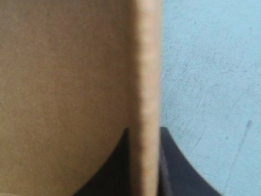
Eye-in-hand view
> How far back from the lens is pixel (237,173)?
It's 387 millimeters away.
> Work out how far pixel (166,177) is from the camera's viewpoint.
I'd estimate 83 millimeters.
> Tell me how far into the scene pixel (215,0) sits, measured from the camera.
Roughly 435 millimeters.
> Tell me how far it is between pixel (166,177) and pixel (237,95).
Straight line: 354 millimeters.
> what is distance of pixel (238,46) to the camera
Looks like 420 millimeters.
> How much distance separates the camera from pixel (237,95)?
Maybe 406 millimeters.
